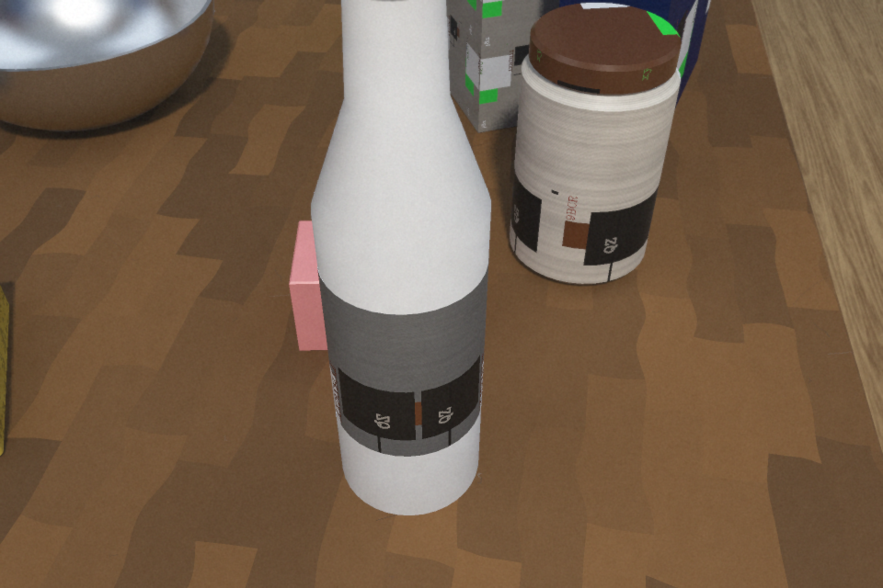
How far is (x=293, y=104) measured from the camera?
605 mm

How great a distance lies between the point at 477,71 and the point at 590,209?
171mm

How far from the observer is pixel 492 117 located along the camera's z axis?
57.1 centimetres

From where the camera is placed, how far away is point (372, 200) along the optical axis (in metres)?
0.257

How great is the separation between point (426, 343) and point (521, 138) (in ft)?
0.571

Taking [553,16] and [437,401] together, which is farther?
[553,16]

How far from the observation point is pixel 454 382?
30.9 centimetres

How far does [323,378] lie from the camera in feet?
1.352

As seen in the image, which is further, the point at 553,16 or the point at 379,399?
the point at 553,16

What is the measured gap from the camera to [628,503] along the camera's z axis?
1.180ft

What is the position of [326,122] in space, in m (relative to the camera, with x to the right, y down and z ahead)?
(-0.079, -0.118, 0.587)

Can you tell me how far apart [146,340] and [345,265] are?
0.201 m

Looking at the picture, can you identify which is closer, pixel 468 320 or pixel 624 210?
pixel 468 320

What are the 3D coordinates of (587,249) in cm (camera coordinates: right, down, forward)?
(7.5, -2.3, 43.9)

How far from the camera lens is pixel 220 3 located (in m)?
0.732

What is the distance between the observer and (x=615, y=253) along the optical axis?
44.4 centimetres

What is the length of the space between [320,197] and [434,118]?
0.047 metres
